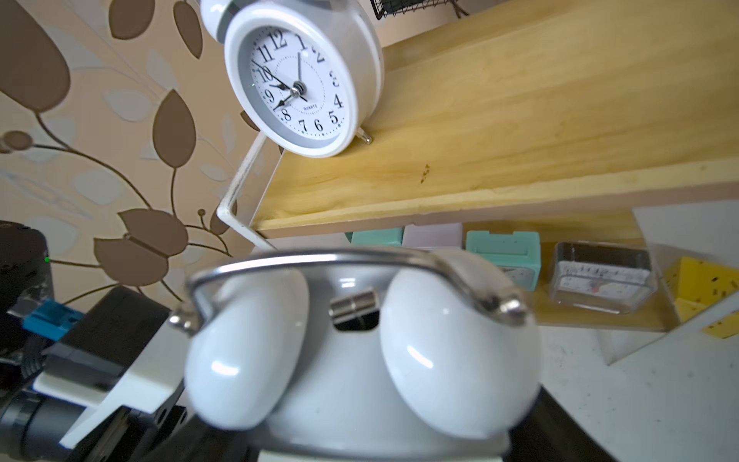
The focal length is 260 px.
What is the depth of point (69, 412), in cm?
10.6
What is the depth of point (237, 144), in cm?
68.5
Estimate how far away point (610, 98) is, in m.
0.131
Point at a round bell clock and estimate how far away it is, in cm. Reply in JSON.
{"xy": [304, 52], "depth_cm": 13.8}
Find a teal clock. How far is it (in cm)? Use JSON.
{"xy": [512, 252], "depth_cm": 22.4}
